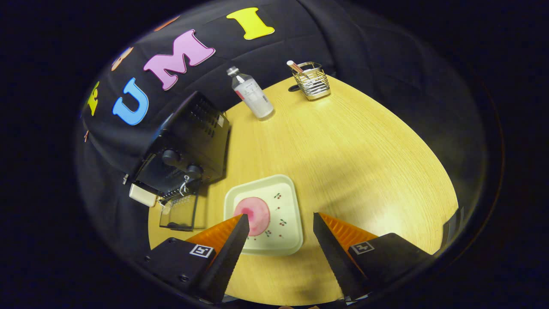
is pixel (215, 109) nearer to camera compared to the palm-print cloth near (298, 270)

Not in the image

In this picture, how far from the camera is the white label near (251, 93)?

31.3 cm

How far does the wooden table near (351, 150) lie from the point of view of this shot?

21.7 cm

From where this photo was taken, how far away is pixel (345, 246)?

7.0 cm

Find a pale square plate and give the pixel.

(285, 201)

